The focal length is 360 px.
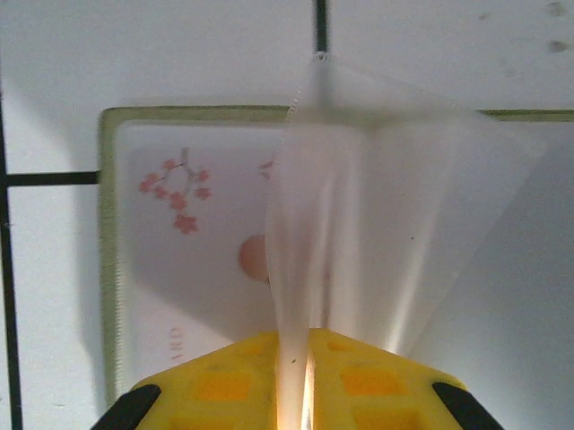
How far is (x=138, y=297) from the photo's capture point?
97 mm

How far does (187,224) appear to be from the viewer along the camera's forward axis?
94mm

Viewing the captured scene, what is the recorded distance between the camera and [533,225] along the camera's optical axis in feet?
0.31

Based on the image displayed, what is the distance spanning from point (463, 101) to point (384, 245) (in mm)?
46

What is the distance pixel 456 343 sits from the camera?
9.7cm

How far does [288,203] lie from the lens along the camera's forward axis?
9.3cm

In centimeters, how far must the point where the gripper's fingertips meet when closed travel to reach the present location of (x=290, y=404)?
1.4

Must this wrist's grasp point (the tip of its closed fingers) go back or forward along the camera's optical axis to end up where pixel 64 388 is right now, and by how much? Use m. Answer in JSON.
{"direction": "forward", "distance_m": 0.019}

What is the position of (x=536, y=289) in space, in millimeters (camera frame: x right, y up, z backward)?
(69, -20, -97)

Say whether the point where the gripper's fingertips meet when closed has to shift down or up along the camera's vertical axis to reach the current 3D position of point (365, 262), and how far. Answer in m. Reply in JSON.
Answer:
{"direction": "up", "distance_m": 0.023}

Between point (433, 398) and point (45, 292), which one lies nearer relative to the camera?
point (433, 398)

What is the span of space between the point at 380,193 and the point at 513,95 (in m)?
0.05

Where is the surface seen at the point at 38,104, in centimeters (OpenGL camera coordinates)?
(-7.6, 3.5, -10.7)

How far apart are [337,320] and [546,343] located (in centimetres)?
6.0

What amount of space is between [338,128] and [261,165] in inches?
0.89

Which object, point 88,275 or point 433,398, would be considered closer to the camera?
point 433,398

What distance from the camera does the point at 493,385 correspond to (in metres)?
0.10

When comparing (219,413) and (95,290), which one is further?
(95,290)

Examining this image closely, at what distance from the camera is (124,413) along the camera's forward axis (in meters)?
0.06

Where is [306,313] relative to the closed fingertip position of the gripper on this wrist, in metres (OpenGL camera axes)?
(0.003, 0.009, -0.001)

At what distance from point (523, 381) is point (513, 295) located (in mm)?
25

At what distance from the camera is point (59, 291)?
11.0 centimetres

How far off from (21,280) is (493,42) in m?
0.16

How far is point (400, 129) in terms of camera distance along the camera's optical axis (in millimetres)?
94

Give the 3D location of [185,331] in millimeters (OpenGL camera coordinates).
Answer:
(-28, -31, -96)
